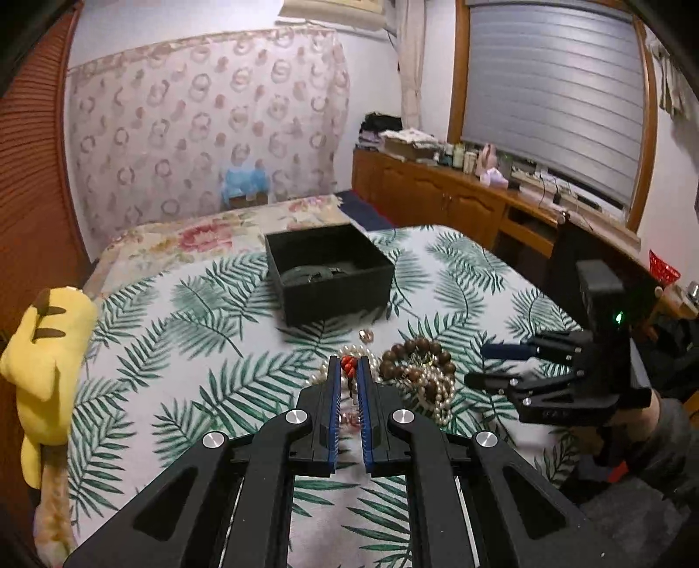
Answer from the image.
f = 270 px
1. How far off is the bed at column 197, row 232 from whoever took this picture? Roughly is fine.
112 cm
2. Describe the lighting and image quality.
Indoor light, dark corners, slightly soft detail
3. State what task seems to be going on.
Beaded jewelry seems to be being picked up with a gripper, perhaps to go into the black box.
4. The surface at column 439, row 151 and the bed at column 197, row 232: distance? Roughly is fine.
168 cm
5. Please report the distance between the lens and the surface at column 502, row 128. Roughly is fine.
137 cm
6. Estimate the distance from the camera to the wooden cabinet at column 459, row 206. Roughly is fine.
142 cm
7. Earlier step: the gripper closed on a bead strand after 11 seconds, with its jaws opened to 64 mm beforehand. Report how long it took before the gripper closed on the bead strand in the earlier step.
11 seconds
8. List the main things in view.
Black box, beaded jewelry, leaf-print cloth, yellow plush toy, grippers, curtain, window blind, wooden cabinets
